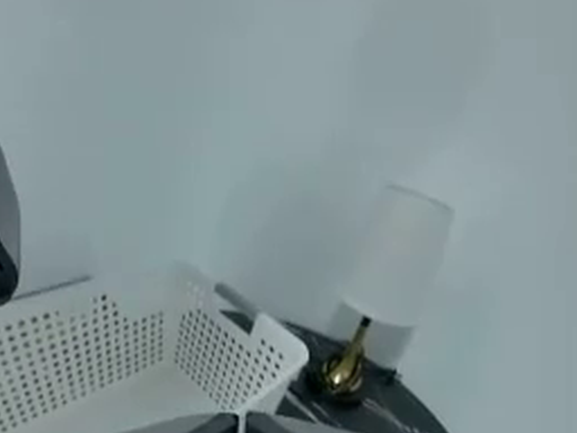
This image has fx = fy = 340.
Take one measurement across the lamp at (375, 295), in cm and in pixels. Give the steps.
Physical span: about 12.2 cm
Opposite edges: (345, 283), (420, 314)
Span in the image = sqrt((420 - 345)^2 + (314 - 283)^2) = 81 px
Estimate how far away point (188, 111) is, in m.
0.95
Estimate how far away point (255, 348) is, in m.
0.44
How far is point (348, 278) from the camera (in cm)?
52.2
